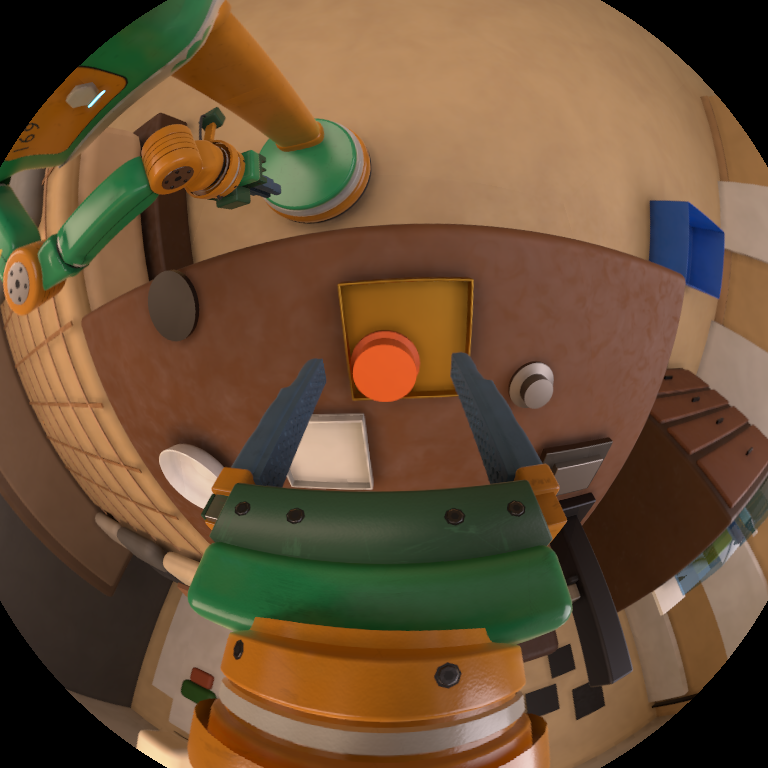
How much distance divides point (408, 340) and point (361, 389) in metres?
0.075

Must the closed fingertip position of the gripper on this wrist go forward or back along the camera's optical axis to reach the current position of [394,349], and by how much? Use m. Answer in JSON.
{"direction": "forward", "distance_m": 0.100}

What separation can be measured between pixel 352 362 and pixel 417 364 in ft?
0.245

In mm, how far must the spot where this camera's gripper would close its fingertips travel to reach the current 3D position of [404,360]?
108

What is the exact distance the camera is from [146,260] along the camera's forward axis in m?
0.719

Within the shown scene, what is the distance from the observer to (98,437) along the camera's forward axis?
0.638m

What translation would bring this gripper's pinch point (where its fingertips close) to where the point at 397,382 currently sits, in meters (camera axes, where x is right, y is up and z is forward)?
(0.012, -0.009, 0.117)

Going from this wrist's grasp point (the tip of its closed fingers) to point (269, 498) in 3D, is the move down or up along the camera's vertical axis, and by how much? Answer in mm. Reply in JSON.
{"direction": "down", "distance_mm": 40}

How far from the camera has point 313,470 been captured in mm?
406

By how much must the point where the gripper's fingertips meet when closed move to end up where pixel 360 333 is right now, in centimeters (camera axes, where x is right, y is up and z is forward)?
(-2.9, 4.6, 12.6)

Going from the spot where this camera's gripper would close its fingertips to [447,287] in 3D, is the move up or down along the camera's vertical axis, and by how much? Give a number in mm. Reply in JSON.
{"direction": "up", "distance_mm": 92}

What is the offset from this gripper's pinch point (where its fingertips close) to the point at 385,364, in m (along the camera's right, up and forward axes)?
(-0.001, 0.009, 0.107)

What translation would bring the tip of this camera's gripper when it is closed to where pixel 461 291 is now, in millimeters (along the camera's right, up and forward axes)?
(81, 89, 99)

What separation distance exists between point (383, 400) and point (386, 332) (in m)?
0.076

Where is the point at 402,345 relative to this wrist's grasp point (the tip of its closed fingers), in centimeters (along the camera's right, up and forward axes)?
(1.8, 3.0, 11.3)

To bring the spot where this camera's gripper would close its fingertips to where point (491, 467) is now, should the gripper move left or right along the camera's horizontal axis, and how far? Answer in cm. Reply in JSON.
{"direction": "right", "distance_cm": 3.8}

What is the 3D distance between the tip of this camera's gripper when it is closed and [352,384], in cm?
15.0

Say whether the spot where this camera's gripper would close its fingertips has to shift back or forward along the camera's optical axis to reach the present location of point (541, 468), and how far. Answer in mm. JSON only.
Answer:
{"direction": "back", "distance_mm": 96}

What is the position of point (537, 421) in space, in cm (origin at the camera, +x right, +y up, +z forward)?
(23.4, -5.7, 35.7)

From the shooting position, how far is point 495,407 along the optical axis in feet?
0.346
